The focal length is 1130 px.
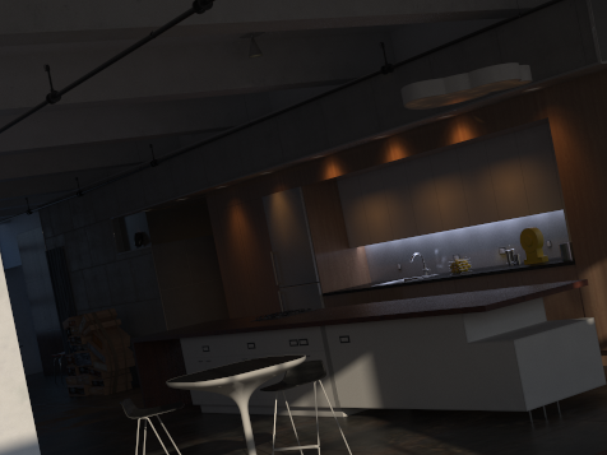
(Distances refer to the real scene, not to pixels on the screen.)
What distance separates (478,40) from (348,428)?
3833mm

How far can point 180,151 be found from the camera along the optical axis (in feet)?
52.5

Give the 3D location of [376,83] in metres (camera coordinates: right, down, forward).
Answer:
(0.78, -1.53, 12.05)

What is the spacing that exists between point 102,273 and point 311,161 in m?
6.09

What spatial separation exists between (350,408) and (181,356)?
4.14 metres

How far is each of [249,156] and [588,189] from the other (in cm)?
528

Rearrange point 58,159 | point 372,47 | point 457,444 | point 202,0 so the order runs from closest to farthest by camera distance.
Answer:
1. point 202,0
2. point 457,444
3. point 372,47
4. point 58,159

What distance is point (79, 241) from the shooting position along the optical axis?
770 inches

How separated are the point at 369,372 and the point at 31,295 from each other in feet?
53.4

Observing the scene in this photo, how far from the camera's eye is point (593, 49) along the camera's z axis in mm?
9494

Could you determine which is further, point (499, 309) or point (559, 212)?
point (559, 212)

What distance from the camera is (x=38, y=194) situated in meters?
20.0

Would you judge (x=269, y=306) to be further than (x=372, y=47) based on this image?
Yes

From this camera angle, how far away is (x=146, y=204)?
17.2 metres

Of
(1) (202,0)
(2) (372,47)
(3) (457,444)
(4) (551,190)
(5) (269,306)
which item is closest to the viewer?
(1) (202,0)

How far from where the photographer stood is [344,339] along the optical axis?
1037 cm

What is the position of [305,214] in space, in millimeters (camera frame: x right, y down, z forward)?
(28, -160, 14452)

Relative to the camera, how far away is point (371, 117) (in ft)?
40.1

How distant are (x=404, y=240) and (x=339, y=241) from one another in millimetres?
969

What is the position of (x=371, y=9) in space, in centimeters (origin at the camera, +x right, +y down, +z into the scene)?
(58, -184, 959)

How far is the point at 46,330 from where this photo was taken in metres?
24.6

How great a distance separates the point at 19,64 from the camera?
36.0ft

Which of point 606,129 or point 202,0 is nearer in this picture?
point 202,0
